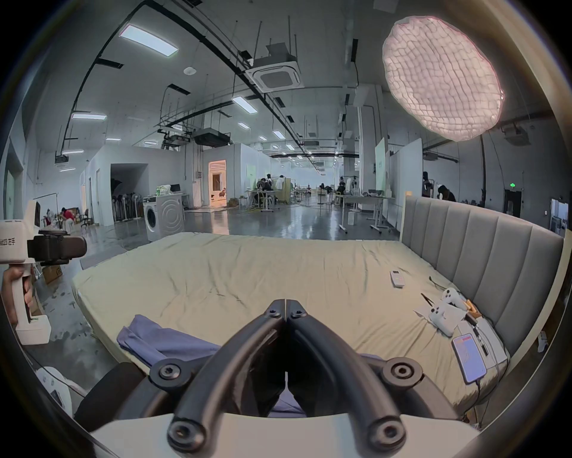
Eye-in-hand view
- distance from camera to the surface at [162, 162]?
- around 5719 millimetres
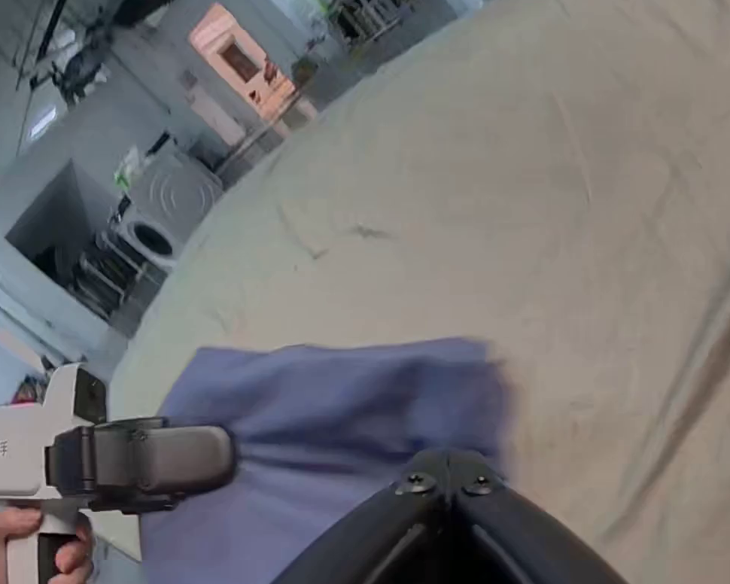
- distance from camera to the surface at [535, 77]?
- around 419 millimetres
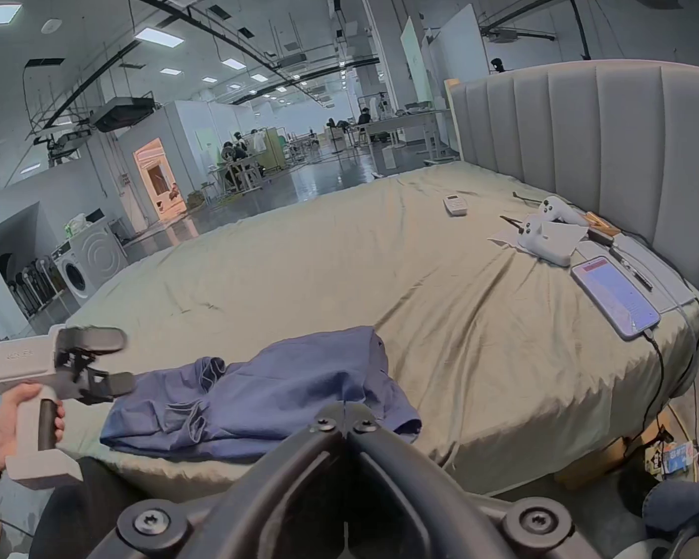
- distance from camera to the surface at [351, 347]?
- around 318 millimetres
